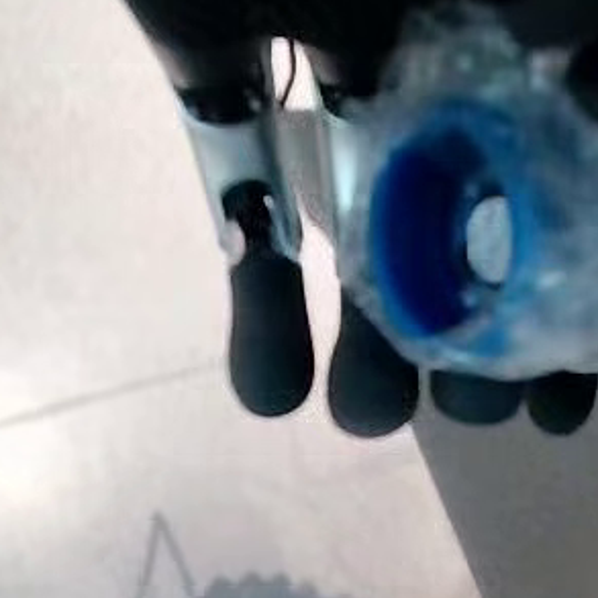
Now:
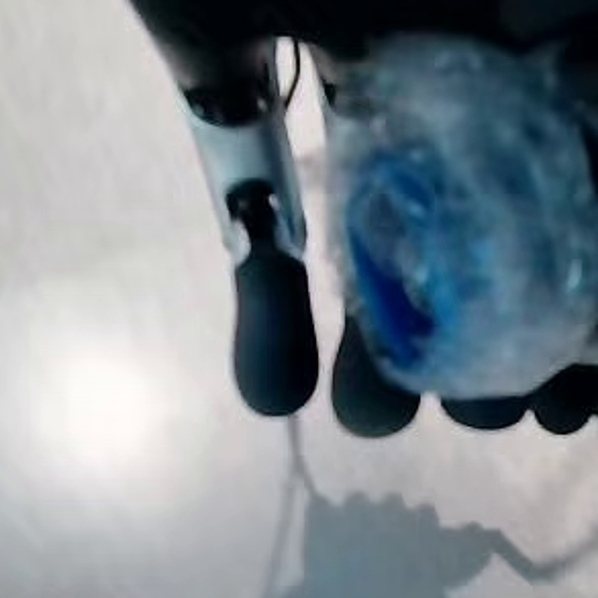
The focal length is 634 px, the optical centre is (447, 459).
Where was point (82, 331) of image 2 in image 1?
[45, 478]
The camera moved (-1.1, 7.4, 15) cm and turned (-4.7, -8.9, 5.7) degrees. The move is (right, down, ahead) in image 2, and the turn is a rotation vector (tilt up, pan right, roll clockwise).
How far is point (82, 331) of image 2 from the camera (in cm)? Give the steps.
In image 1: (45, 478)
Lens distortion: small
Corrected for the turn = (45, 478) rotated by (4.7, 8.9, -5.7) degrees = (173, 459)
Disparity in y = 459 - 331 = 128 px
Pixels from centre = 459 - 459 = 0 px
Depth = (focal length * move down - pixels from centre * move ahead) / disparity = (634 * 7.4 - 0 * 15) / 128 = (4691.6 - 0) / 128 = 4691.6 / 128 = 36.7 cm
